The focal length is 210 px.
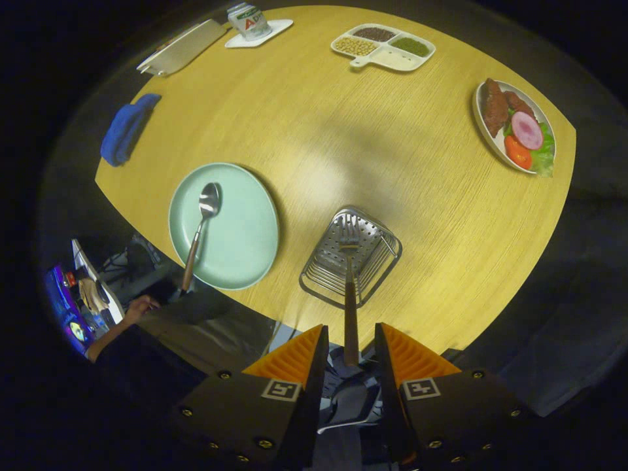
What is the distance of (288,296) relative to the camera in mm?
339

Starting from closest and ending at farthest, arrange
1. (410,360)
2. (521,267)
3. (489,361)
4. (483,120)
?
(410,360) → (483,120) → (521,267) → (489,361)

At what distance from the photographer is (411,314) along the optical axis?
1.001 feet

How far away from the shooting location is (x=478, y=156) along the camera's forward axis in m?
0.229

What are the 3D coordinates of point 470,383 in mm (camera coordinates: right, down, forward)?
(58, 69, 48)

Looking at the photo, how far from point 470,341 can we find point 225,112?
67.4 cm

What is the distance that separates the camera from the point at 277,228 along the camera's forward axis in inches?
11.20

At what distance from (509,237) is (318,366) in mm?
358

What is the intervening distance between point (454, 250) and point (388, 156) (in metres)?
0.187

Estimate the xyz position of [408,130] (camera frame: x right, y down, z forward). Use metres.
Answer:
(0.123, -0.172, 0.245)

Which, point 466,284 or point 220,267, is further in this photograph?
point 220,267

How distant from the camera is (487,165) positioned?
0.229 metres

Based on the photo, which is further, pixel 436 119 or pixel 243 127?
pixel 243 127

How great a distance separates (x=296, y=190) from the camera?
0.972 ft

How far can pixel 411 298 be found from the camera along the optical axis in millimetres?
299

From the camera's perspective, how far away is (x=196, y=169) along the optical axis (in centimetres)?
28.1

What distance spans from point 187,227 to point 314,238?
9.00 inches

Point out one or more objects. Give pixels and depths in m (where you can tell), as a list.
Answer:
- fork [348,281]
- white tray [184,47]
- blue cloth [126,127]
- small dish [279,27]
- spoon [201,227]: 0.323 m
- pale green plate [245,242]: 0.320 m
